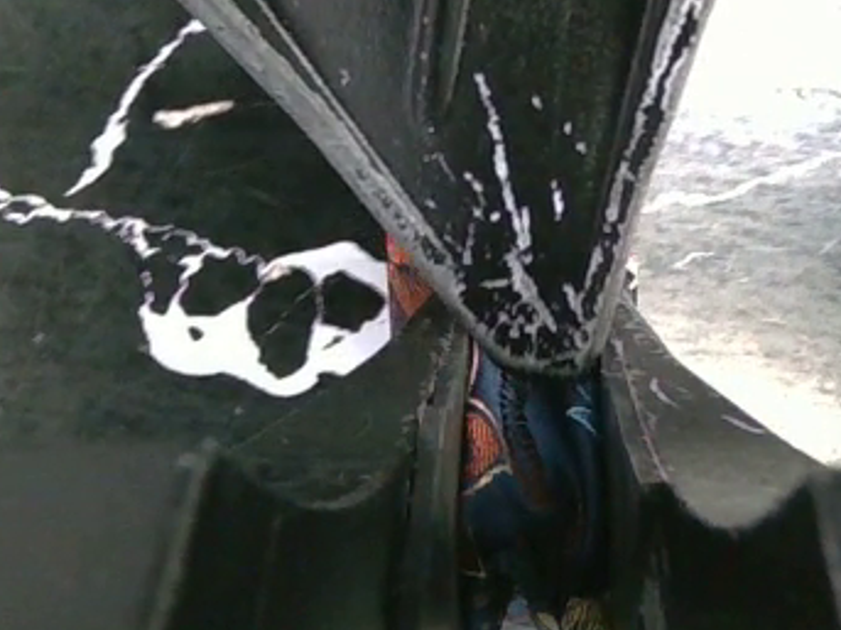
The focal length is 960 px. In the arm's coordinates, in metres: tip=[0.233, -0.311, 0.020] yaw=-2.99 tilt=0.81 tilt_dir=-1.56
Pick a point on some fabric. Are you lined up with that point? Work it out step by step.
Fabric: at (533, 516)
Spot straight below the gripper: (542, 307)
Error right in the picture: about -0.005 m
Error up in the picture: about -0.019 m
Picture right, in the arm's axes = (cos(yaw), sin(yaw)) = (cos(-2.99), sin(-2.99)) = (-0.989, -0.151)
Picture up, in the arm's axes = (-sin(yaw), cos(yaw)) = (0.151, -0.989)
Move = error right * picture right + error up * picture up = -0.005 * (-0.989, -0.151) + (-0.019) * (0.151, -0.989) = (0.002, 0.020) m
New position = tip + move = (0.233, -0.311) + (0.002, 0.020) = (0.235, -0.291) m
Length of the move = sqrt(0.002^2 + 0.020^2) = 0.02010 m
Lined up (within 0.02 m)? 0.02010 >= 0.02, so no
